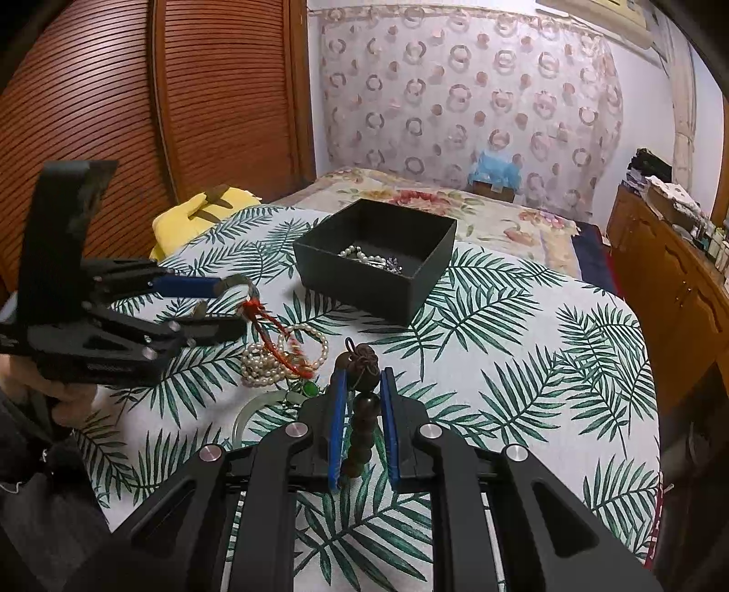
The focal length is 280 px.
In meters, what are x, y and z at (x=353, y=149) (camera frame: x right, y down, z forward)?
(-0.087, -1.314, 2.076)

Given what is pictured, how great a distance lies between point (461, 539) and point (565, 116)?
223.6 cm

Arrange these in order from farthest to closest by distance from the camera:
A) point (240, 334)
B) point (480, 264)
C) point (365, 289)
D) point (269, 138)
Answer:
1. point (269, 138)
2. point (480, 264)
3. point (365, 289)
4. point (240, 334)

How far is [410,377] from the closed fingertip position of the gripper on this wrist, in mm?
96

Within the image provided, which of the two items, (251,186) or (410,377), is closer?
(410,377)

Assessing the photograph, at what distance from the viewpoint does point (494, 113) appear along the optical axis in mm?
1460

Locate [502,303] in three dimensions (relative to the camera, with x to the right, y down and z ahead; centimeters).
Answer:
(14.7, -0.4, 27.2)

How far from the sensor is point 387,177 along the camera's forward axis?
1401mm

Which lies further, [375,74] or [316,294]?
[375,74]

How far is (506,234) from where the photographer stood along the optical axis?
986mm

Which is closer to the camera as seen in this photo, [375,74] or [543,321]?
[543,321]

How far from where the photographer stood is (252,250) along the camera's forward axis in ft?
1.22

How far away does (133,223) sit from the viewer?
665 mm

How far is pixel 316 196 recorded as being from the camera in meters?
1.16

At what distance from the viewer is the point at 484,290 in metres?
0.29

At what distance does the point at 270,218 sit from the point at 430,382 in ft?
1.25

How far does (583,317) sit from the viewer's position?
24.9 centimetres

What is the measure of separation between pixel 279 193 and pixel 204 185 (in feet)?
1.53

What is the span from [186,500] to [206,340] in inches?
4.28

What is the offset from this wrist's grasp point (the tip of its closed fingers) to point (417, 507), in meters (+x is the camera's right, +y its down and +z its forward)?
(0.033, 0.090, 0.012)

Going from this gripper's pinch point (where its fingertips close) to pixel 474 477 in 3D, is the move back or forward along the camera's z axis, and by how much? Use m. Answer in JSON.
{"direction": "back", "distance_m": 0.070}

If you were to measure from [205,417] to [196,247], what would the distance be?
0.31 metres

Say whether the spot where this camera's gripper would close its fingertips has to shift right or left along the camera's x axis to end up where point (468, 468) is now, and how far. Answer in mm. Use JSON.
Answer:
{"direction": "right", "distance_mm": 27}

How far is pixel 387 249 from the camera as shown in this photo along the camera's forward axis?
1.149 feet

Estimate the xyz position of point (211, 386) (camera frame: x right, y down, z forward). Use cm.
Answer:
(-13.2, 6.8, 21.1)

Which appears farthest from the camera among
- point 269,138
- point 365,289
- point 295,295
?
point 269,138

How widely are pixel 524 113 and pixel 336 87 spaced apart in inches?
57.12
